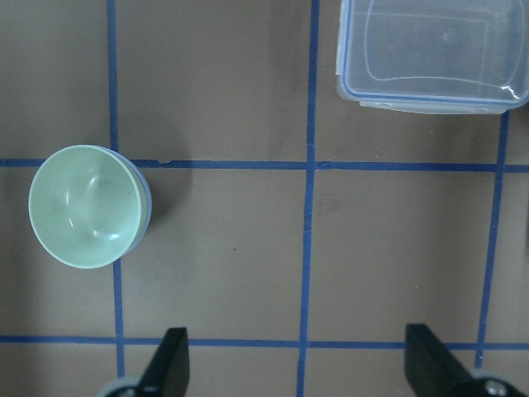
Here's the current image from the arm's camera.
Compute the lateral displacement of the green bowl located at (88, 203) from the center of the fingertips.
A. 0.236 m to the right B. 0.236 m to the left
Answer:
B
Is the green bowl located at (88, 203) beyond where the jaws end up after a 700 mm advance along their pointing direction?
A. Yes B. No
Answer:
B
